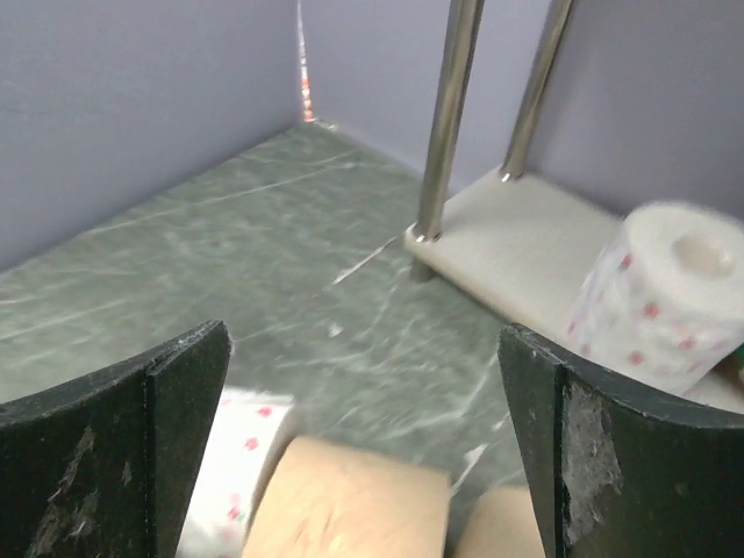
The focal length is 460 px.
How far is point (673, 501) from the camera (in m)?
0.061
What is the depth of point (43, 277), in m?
0.494
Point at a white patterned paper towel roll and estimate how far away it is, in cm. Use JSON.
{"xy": [657, 319], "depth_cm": 29.8}
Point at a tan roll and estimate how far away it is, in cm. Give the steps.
Position in the image: (337, 500)
Endpoints: (263, 497), (448, 497)
Apparent span = 448 - 263 = 185 px
True span ≈ 10.9 cm
Depth = focal length · true span / apparent span = 460 · 10.9 / 185 = 27.1 cm
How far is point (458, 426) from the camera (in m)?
0.406
